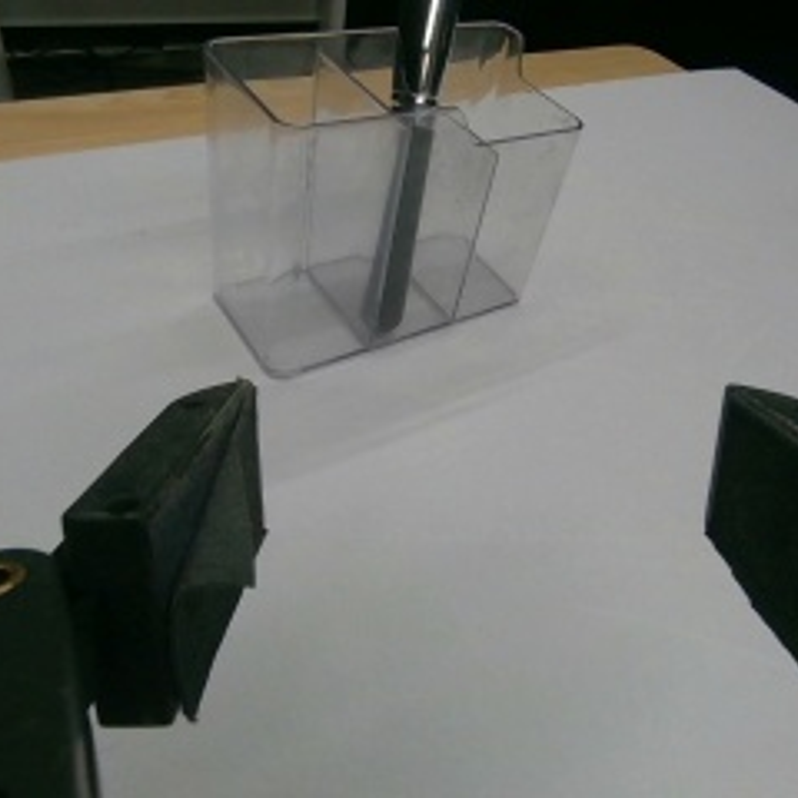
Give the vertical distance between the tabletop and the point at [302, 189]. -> Its height is 7.9 cm.
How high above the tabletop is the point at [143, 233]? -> It's 0.0 cm up.
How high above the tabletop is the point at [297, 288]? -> It's 4.0 cm up.
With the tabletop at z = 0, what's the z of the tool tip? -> The tips are 11.2 cm up.
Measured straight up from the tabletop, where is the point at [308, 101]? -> Its height is 7.9 cm.
